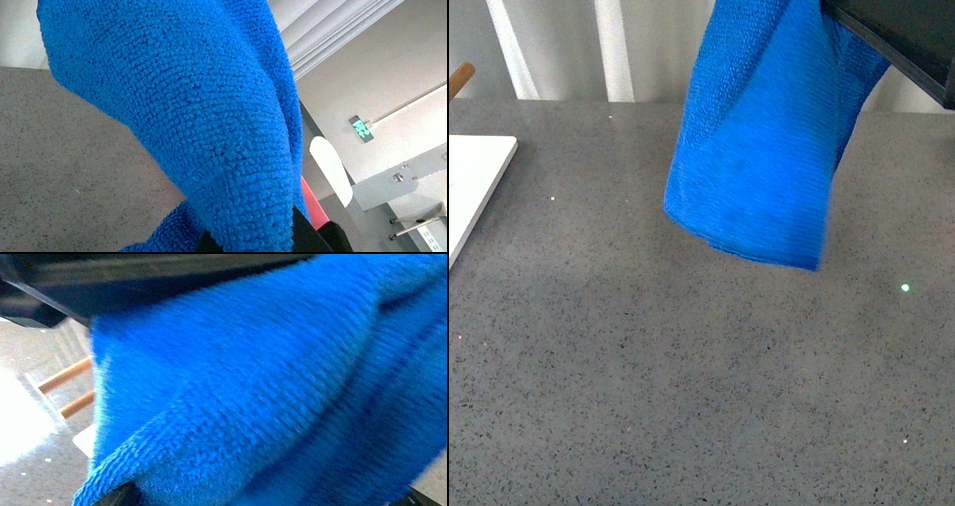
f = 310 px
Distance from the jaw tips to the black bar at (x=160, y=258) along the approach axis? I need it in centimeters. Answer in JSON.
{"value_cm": 0.8}

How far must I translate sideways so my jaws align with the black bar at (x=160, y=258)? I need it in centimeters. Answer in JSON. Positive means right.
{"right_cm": -2.5}

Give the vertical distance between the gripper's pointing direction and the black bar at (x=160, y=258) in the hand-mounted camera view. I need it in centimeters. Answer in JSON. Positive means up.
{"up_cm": 6.7}

